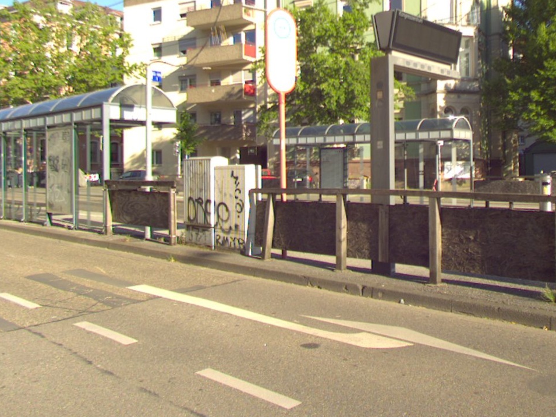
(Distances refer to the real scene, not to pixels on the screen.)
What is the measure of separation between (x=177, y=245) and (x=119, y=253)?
1.07 metres

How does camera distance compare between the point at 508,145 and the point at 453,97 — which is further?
the point at 508,145

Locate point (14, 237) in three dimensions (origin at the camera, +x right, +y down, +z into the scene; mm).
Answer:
(-5591, 566, 13268)

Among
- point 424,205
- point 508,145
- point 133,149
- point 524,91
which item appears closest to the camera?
point 424,205

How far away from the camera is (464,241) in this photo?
613 centimetres

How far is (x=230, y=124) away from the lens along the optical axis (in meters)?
42.9

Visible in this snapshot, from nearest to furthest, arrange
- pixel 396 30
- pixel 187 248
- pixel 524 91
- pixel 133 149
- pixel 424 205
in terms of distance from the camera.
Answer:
pixel 424 205
pixel 396 30
pixel 187 248
pixel 524 91
pixel 133 149

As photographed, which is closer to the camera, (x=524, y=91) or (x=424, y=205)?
(x=424, y=205)

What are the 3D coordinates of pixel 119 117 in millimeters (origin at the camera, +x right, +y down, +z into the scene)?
(-3159, -1785, 12031)

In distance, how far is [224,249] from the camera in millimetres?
9289

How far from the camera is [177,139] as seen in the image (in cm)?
3974

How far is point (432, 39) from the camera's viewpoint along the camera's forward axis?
7.48 m

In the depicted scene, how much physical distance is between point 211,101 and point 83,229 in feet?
96.0

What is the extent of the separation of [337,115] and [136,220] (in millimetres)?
22505

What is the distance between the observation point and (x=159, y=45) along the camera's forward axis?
1829 inches

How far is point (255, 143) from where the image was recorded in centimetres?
4156

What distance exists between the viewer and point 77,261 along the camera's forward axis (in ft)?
31.7

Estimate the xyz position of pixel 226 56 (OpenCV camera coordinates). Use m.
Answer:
(-3.60, -10.37, 40.81)

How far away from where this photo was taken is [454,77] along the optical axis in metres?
7.94

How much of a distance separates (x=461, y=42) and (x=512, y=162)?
3388 cm

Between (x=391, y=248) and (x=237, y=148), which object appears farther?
(x=237, y=148)

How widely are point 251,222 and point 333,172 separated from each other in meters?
14.3

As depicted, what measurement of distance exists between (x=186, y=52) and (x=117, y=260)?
37.7 meters
